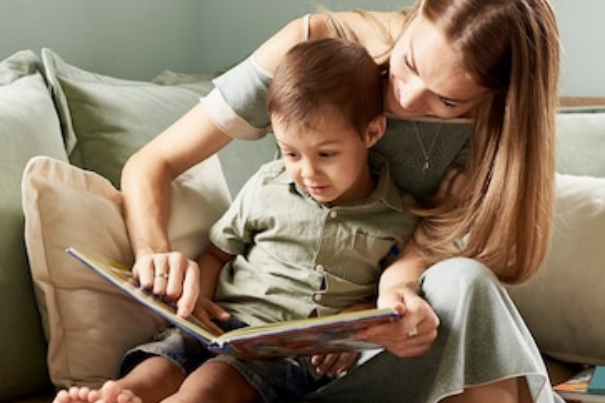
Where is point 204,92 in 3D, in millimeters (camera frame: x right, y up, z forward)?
(-182, 202, 2467)

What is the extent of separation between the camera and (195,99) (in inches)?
95.0

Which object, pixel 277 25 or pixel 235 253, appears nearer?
pixel 235 253

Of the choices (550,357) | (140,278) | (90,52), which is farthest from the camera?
(90,52)

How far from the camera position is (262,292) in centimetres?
185

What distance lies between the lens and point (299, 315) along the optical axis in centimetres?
183

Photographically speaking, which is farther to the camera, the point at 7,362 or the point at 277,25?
the point at 277,25

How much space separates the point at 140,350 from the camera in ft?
5.91

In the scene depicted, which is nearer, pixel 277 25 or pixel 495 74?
pixel 495 74

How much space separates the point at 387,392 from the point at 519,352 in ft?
0.60

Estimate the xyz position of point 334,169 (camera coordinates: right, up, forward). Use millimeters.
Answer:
(42, 43, 1751)

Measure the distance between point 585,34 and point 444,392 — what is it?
134cm

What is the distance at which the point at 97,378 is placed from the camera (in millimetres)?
1810

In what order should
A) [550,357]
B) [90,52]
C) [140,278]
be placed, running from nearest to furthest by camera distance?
1. [140,278]
2. [550,357]
3. [90,52]

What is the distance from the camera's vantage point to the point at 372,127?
1.80 meters

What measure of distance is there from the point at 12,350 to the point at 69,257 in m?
0.15

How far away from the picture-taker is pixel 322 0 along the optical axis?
3.03m

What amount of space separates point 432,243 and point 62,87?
0.72 meters

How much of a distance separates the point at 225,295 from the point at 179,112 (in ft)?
1.75

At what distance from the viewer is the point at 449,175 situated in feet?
6.23

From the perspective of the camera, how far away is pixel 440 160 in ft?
6.25

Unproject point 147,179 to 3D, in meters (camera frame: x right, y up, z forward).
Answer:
(-0.22, 0.03, 1.89)

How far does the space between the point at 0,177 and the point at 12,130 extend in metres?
0.10
